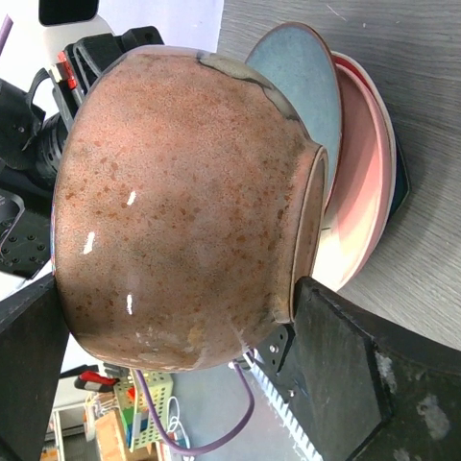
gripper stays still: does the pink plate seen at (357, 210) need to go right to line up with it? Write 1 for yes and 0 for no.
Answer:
0
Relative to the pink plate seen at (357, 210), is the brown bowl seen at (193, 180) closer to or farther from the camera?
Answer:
Closer.
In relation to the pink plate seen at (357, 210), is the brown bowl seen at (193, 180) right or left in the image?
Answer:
Left.
